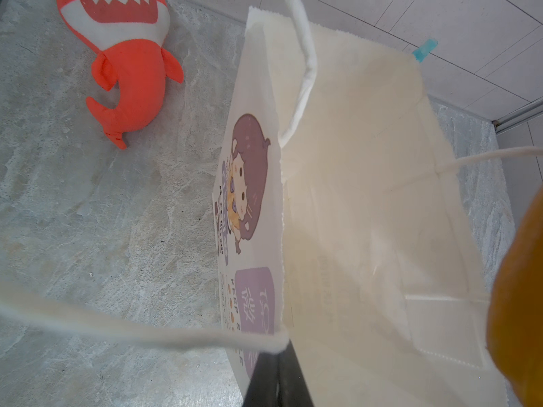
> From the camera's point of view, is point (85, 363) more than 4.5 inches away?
yes
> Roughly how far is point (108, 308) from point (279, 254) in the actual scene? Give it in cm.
about 30.2 centimeters
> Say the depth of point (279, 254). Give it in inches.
about 3.3 inches
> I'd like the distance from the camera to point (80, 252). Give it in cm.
about 28.6 centimeters
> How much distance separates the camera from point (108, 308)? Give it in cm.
about 28.0 centimeters
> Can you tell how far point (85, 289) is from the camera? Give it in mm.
about 277 millimeters
